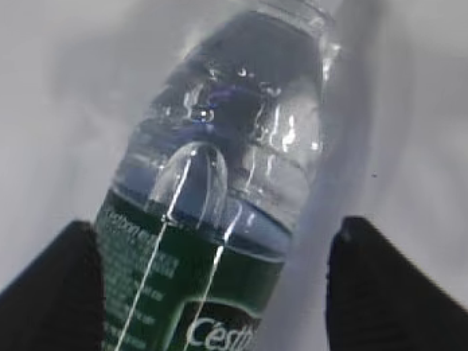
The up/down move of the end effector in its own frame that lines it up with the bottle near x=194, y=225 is 3.5 cm down.
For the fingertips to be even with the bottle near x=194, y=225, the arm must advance 5.4 cm.
